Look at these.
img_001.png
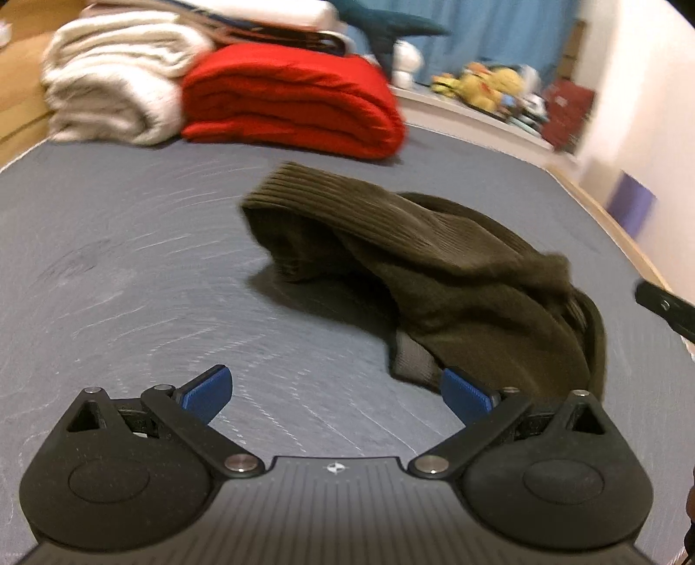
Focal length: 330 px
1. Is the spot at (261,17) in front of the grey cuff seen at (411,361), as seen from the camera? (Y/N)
N
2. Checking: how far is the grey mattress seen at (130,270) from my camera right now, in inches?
roughly 14.8 in
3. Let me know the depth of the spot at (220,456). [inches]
roughly 2.4 in
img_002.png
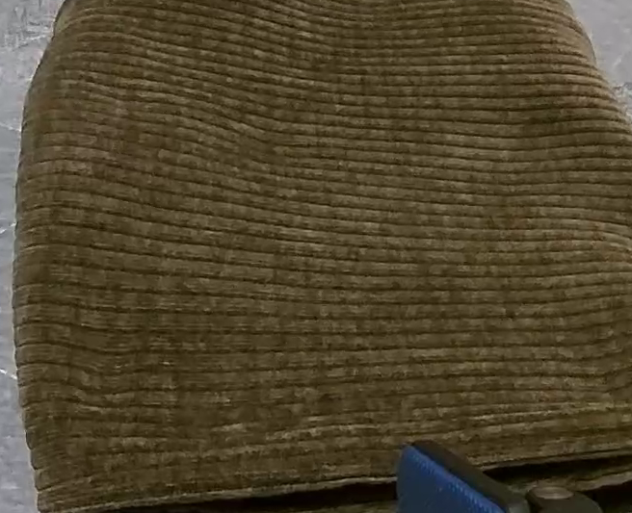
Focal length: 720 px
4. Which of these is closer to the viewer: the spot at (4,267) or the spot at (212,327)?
the spot at (212,327)
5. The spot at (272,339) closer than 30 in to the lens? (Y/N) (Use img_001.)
Y
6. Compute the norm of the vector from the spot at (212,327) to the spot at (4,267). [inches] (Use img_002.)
roughly 3.5 in
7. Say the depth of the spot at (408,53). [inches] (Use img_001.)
roughly 41.7 in
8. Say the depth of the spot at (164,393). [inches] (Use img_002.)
roughly 6.9 in
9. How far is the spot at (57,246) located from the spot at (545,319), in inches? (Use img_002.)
roughly 5.8 in
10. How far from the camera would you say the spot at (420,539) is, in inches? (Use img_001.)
roughly 1.6 in
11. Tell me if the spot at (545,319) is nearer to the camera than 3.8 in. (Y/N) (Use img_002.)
N
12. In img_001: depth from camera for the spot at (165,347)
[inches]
roughly 12.1 in
